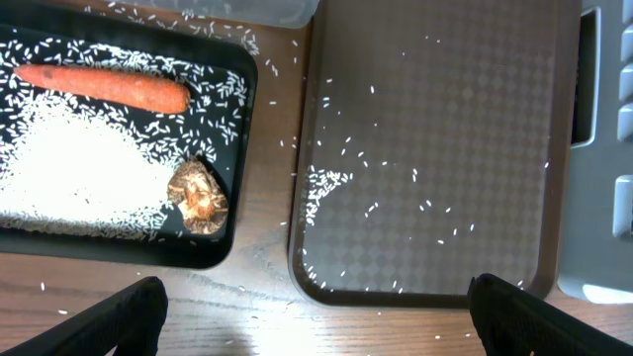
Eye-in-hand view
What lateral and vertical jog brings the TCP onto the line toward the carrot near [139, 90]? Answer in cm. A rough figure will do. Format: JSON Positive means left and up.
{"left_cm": 15, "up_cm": 2}
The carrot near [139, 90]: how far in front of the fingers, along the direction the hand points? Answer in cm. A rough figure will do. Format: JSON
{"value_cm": 19}
